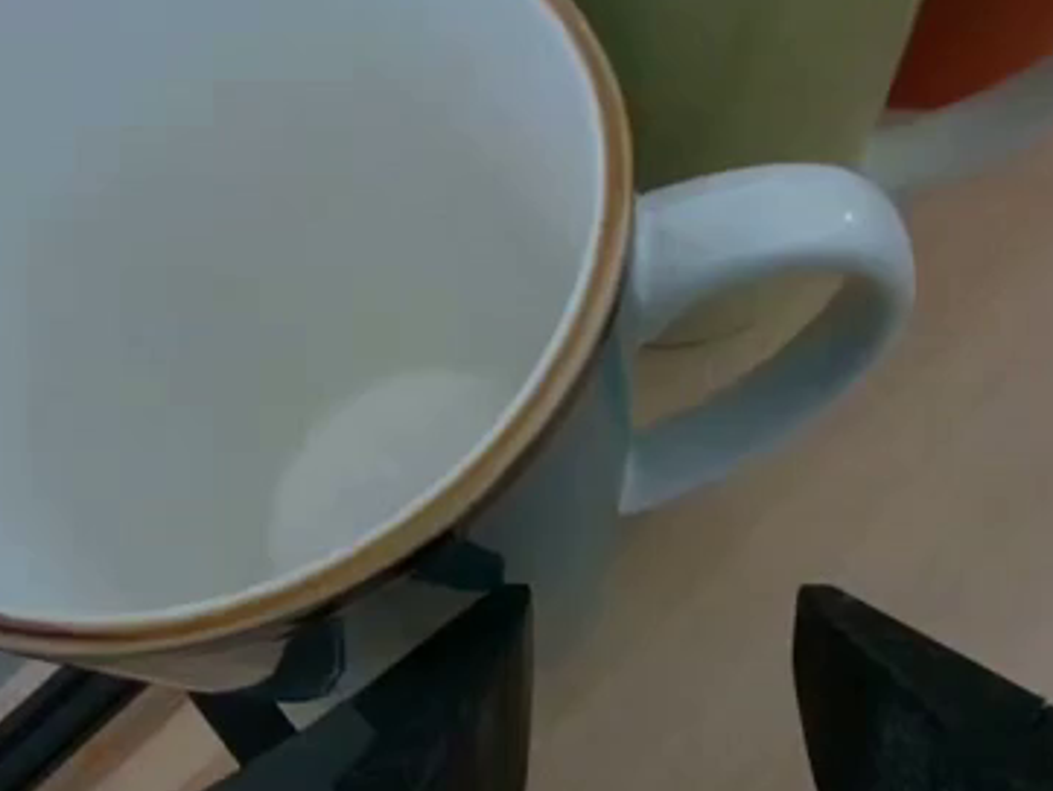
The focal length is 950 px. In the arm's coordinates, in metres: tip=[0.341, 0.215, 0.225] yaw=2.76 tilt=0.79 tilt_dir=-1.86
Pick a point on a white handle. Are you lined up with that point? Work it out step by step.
White handle: pixel (745, 226)
Going straight down, the gripper lands at: (687, 745)
Gap right in the image ~ 0.008 m
Gap up in the image ~ 0.036 m
Image right, in the arm's axes = (cos(yaw), sin(yaw)) = (cos(2.76), sin(2.76)) = (-0.928, 0.372)
Image up, in the arm's axes = (-sin(yaw), cos(yaw)) = (-0.372, -0.928)
Move = gap right * image right + gap up * image up = 0.008 * (-0.928, 0.372) + 0.036 * (-0.372, -0.928) = (-0.021, -0.030) m
New position = tip + move = (0.341, 0.215) + (-0.021, -0.030) = (0.320, 0.185) m
Length of the move = sqrt((-0.021)**2 + (-0.030)**2) = 0.037 m
Lined up (within 0.02 m)? 0.037 >= 0.02, so no
